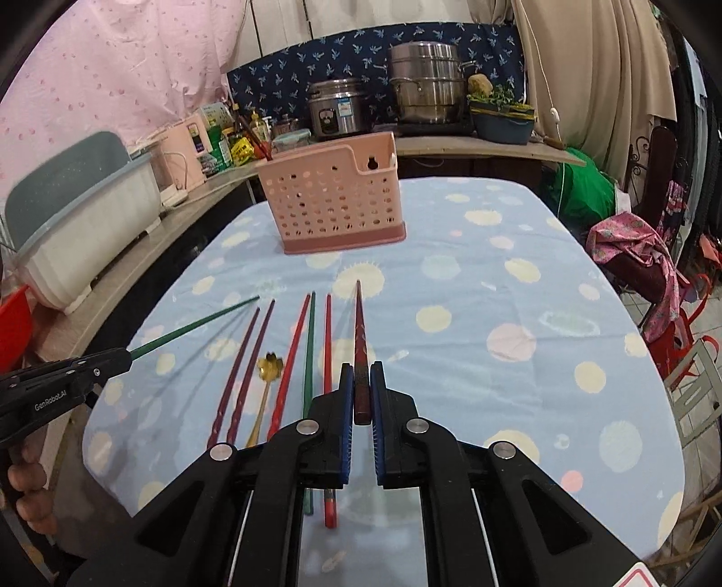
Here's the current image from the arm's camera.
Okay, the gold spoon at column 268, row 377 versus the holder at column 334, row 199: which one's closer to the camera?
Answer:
It's the gold spoon.
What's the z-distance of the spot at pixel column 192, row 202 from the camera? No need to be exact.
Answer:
About 60 centimeters from the camera.
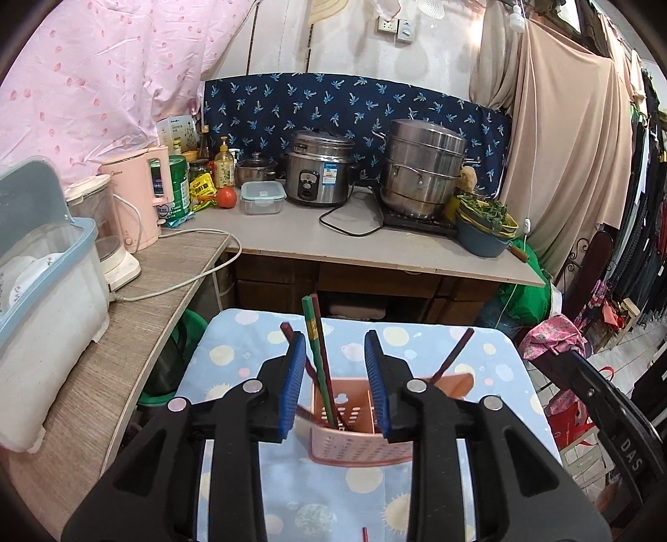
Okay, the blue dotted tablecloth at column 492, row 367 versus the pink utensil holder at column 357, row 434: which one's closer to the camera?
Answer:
It's the pink utensil holder.
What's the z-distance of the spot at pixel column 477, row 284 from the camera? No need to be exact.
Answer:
About 85 centimeters from the camera.
